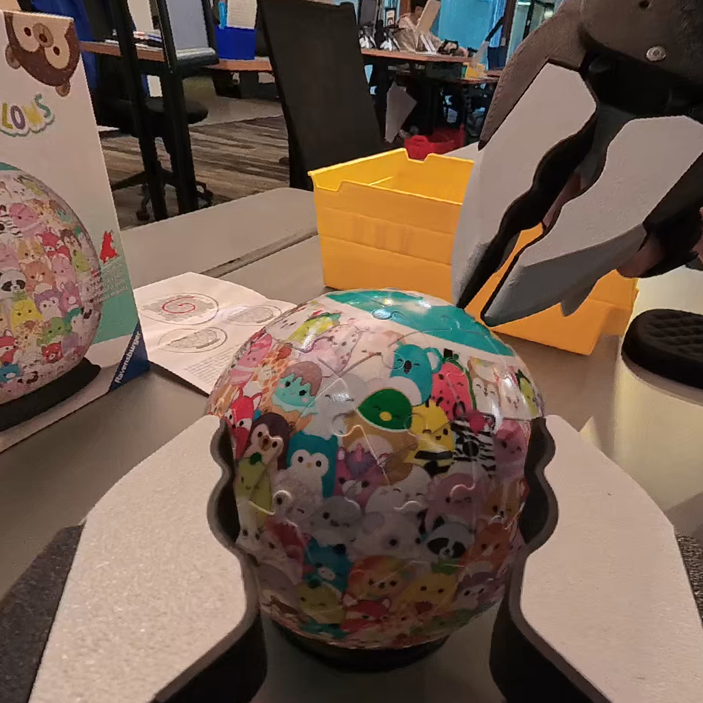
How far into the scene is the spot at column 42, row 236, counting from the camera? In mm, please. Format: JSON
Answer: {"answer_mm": 290}
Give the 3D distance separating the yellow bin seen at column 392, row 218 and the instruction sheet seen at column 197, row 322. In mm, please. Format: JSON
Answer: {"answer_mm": 188}
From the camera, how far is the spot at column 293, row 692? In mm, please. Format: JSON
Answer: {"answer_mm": 169}
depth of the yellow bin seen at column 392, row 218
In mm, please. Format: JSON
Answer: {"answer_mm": 465}
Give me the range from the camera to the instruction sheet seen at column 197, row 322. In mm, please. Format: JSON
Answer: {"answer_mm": 441}
